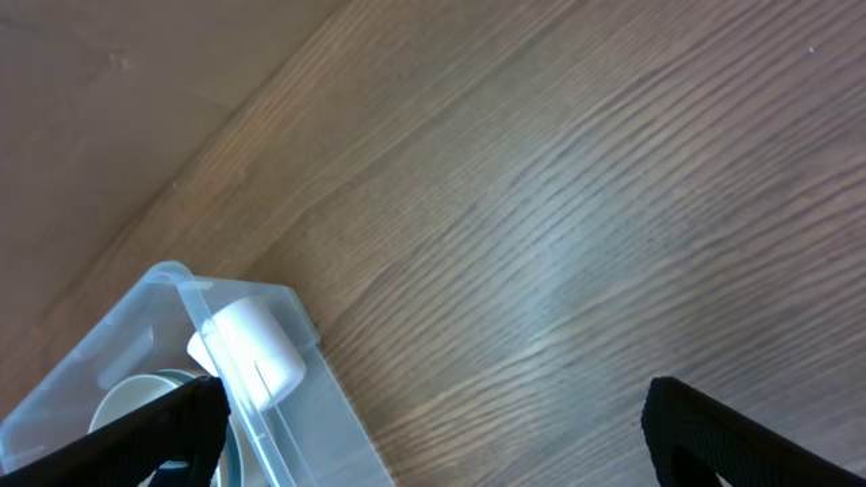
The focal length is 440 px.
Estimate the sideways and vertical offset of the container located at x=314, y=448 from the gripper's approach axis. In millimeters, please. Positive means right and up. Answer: (-94, -228)
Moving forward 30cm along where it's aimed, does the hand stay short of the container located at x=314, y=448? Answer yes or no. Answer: No
